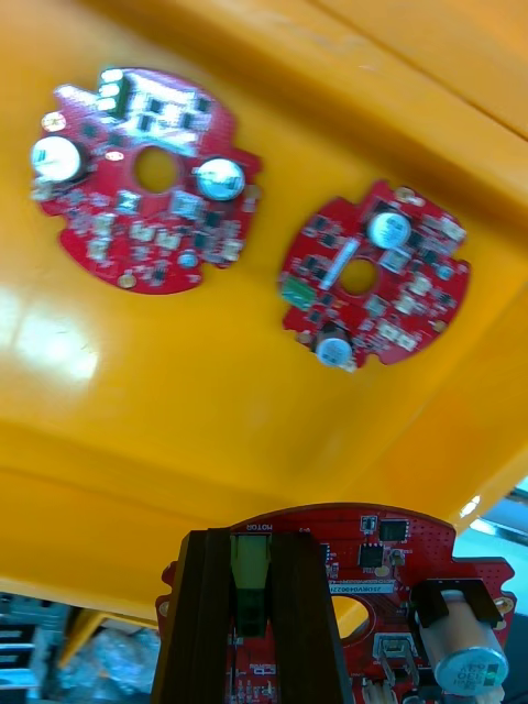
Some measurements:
From the lens, the circuit board at (213, 199) is about 7.4 inches away.
A grasp on the circuit board at (213, 199) requires a jaw opening of about 3.5 inches.
